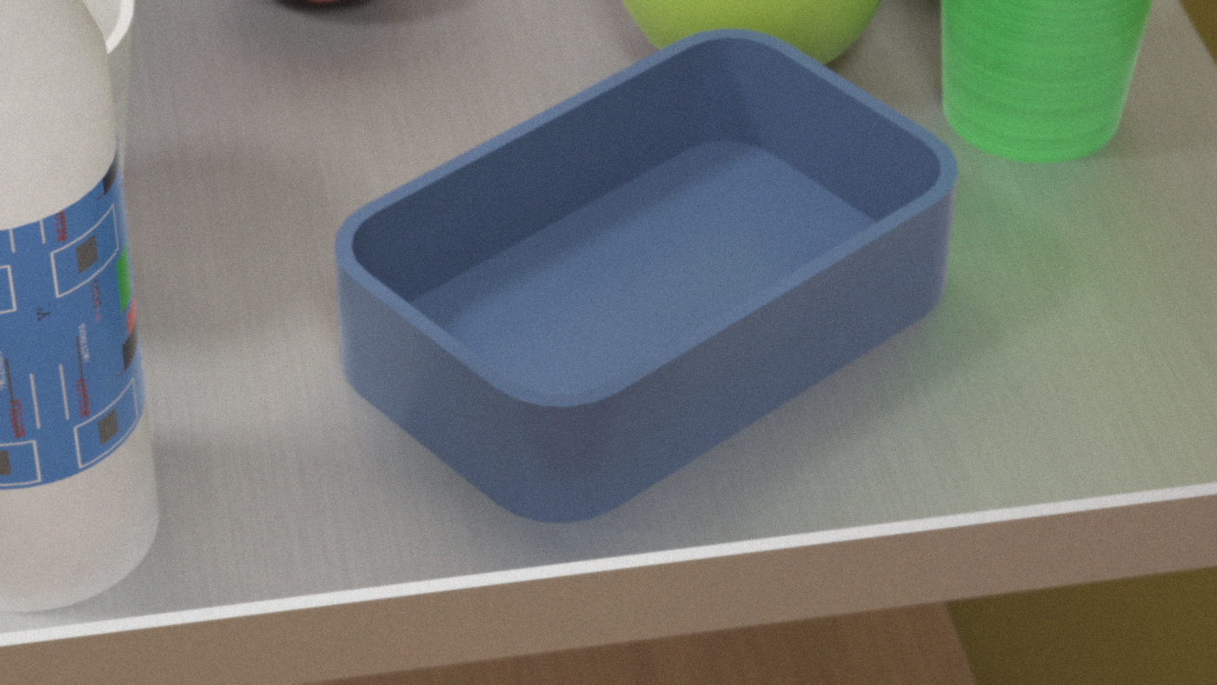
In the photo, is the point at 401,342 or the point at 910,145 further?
the point at 910,145

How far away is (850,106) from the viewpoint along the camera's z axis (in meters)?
0.835

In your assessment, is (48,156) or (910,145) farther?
(910,145)

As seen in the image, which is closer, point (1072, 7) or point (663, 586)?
point (663, 586)

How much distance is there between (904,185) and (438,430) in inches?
5.88

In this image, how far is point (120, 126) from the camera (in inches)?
31.09

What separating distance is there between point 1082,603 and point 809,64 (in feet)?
2.837

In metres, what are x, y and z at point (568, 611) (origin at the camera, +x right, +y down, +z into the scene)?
(-0.010, 0.066, 0.761)

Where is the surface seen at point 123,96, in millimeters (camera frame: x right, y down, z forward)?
(-122, -62, 784)

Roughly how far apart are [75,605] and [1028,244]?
0.915 ft

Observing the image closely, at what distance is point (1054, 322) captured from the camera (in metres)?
0.823

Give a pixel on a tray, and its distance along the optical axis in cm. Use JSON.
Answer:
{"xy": [640, 268], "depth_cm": 83.3}

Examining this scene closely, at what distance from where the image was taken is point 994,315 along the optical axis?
32.47 inches

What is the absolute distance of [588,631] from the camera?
0.766 metres

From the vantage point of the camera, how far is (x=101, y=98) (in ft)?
2.192

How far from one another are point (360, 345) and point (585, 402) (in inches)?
2.94

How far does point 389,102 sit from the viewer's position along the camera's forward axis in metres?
0.893

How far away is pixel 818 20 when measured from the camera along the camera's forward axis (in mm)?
863
